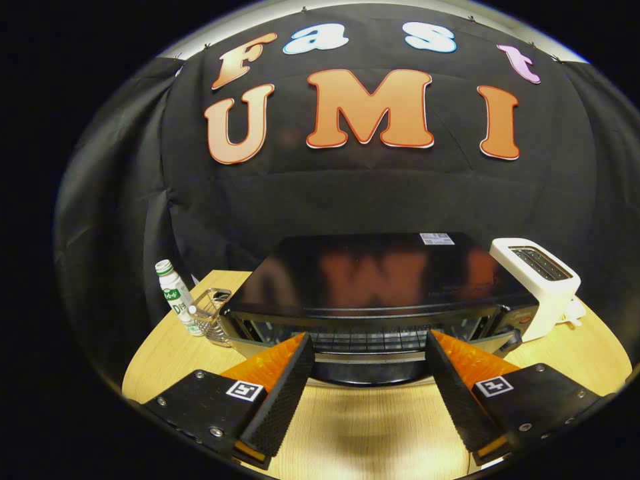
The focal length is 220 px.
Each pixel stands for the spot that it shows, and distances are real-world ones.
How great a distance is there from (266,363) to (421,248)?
233 mm

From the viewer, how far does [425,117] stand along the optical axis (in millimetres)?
443

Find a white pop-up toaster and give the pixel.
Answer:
(543, 283)

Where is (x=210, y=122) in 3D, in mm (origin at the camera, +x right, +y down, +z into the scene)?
(-417, -469, 589)

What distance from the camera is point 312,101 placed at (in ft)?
1.624

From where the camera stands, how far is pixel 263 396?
0.067 metres

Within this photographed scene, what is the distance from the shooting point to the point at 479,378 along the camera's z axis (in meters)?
0.059

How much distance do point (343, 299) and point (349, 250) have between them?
0.108 metres

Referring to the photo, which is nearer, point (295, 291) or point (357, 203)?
point (295, 291)

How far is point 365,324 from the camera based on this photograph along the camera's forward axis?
0.503 feet

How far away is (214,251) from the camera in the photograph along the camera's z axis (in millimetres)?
811

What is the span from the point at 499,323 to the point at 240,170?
2.417 feet

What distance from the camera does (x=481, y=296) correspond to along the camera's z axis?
5.78 inches

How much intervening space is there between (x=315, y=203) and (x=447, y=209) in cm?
37.8

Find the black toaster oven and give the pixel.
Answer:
[373,273]

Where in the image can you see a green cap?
(165, 268)

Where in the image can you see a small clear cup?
(211,315)

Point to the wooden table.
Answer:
(359,427)

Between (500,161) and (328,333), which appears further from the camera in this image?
(500,161)

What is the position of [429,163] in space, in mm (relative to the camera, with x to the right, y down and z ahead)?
(277, -241, 494)

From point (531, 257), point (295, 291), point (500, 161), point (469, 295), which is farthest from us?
point (500, 161)

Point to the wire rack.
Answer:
(366, 341)

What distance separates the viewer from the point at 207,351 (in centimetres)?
32.5
